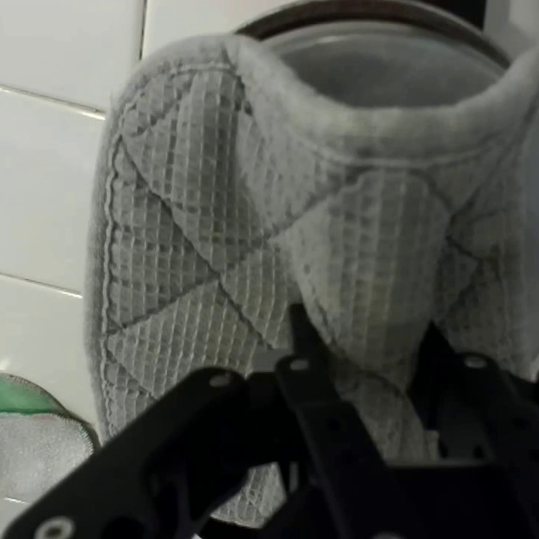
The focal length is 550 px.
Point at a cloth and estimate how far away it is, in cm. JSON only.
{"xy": [284, 197], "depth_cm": 13.0}
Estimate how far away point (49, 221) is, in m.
0.298
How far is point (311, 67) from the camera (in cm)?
15.6
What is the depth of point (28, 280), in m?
0.322
